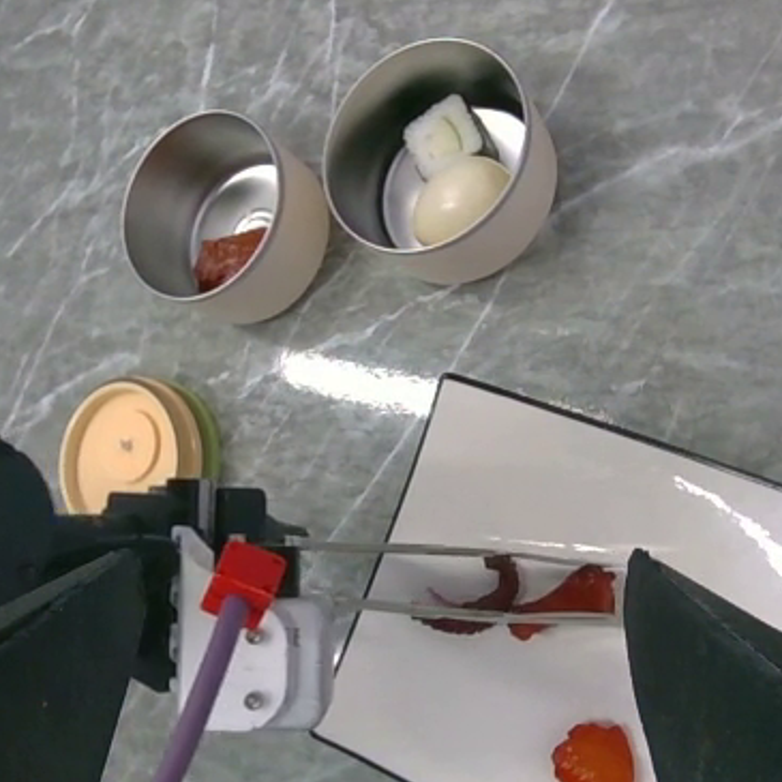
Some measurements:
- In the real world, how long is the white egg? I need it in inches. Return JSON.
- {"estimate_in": 2}
